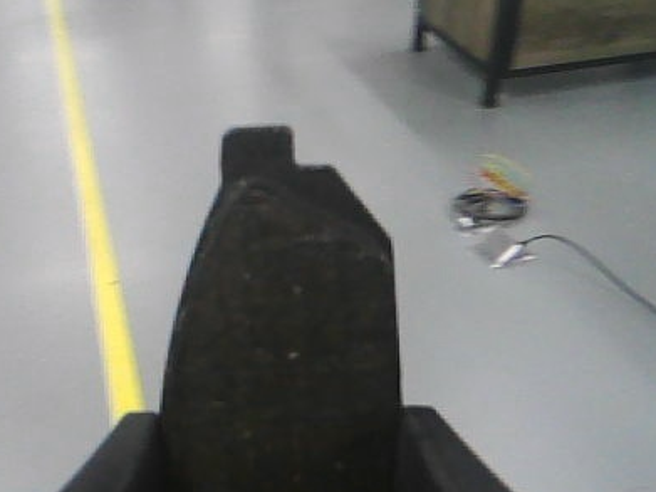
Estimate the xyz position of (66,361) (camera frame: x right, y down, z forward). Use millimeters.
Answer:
(-535, 237, 1660)

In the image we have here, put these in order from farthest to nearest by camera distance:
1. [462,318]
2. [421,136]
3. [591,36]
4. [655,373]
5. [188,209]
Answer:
[591,36]
[421,136]
[188,209]
[462,318]
[655,373]

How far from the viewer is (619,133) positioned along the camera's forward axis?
8.532 feet

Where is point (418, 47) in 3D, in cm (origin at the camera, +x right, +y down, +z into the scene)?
(34.9, -76.9, 325.1)

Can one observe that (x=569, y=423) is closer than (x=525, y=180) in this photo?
Yes

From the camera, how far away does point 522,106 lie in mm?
2781

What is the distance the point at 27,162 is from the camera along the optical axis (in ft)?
8.04

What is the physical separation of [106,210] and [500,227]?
103.6cm

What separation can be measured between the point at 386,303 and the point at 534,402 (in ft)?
5.07

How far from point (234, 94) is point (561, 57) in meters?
1.11

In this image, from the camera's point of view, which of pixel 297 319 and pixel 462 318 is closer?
pixel 297 319

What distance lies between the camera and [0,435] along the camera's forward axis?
1488 millimetres

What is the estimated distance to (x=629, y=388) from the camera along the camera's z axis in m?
1.62

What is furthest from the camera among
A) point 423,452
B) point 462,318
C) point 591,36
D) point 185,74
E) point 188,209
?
point 185,74

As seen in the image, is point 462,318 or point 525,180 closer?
point 462,318

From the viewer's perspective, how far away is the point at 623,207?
2220mm

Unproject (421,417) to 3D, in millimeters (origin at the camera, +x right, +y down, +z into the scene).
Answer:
(13, 25, 120)

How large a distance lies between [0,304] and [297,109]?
4.224 feet

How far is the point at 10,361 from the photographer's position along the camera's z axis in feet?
5.45

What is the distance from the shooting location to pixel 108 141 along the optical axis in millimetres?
2560

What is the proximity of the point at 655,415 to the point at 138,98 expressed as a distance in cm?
198.9

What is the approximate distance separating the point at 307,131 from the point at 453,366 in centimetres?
116.8

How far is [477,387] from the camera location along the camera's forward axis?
5.318ft
